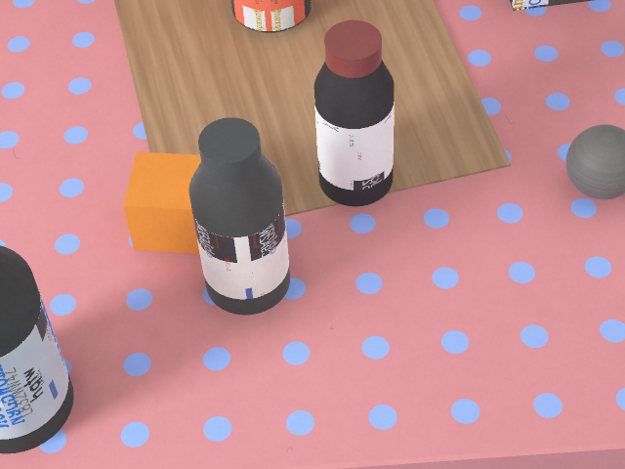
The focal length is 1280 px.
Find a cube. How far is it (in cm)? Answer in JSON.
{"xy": [161, 202], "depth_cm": 69.6}
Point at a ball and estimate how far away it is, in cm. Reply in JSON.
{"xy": [598, 162], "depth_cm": 70.7}
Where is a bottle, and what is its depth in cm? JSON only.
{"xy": [239, 219], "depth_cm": 63.4}
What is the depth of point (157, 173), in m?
0.709
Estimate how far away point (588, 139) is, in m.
0.714
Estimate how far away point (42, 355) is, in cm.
61.3
